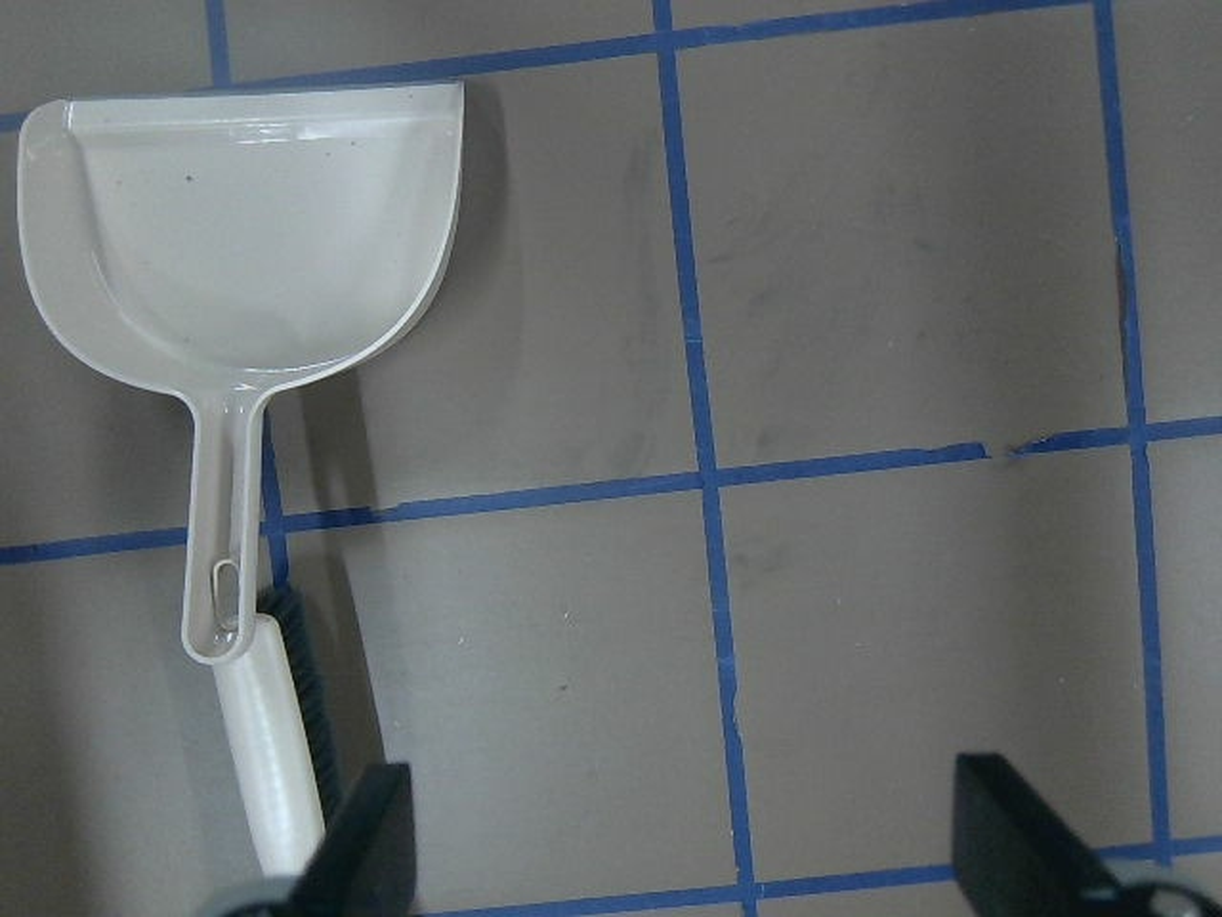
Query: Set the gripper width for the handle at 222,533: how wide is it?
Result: Somewhere near 3.1 centimetres.
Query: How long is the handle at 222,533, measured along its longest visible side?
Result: 12.7 centimetres end to end.
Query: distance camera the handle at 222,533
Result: Somewhere near 42.3 centimetres.
